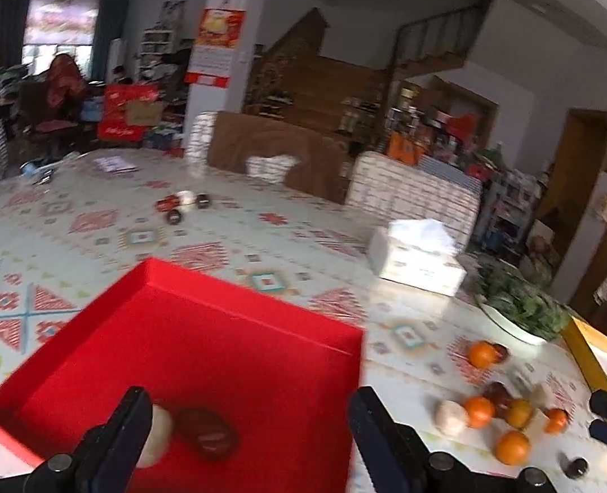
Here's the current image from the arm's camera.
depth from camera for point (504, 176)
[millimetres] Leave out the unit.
3584

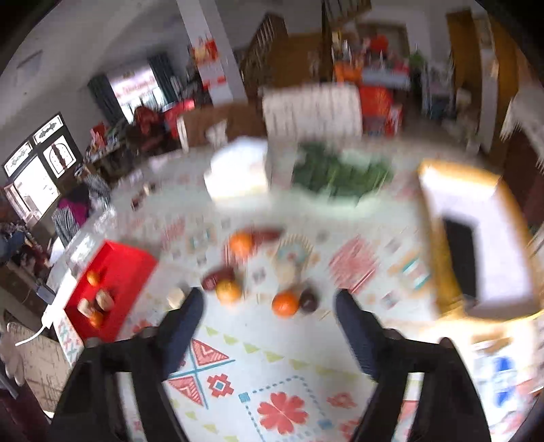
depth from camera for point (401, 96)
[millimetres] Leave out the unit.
2198

